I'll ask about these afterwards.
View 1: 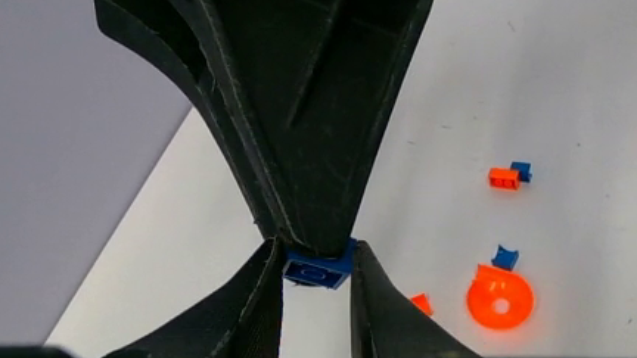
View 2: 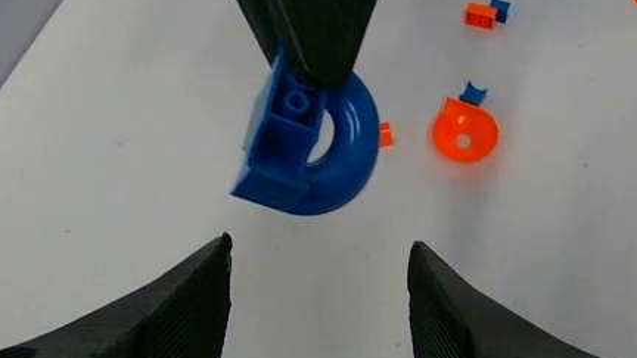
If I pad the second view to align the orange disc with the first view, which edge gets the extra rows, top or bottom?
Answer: top
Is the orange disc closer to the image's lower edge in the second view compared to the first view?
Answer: no
